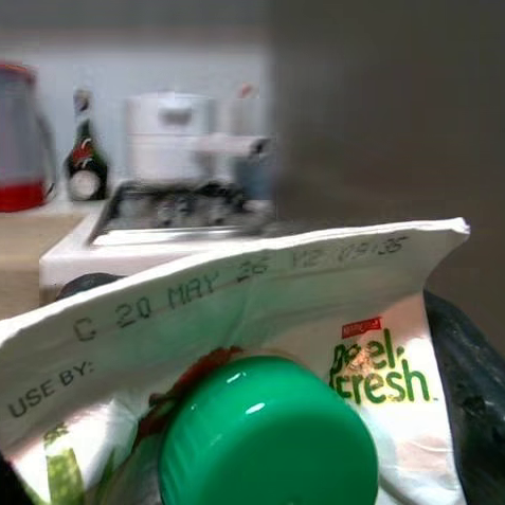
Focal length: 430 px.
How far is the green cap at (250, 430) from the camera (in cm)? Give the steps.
True size: about 2.9 cm
Opposite edges: (168, 430), (367, 430)
Apparent size = 367 - 168 = 199 px
Distance from the camera = focal length * true size / apparent size = 430 * 2.9 / 199 = 6.3 cm
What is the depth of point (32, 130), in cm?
86.0
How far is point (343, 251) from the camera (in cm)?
6.4
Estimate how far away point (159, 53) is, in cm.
93.3
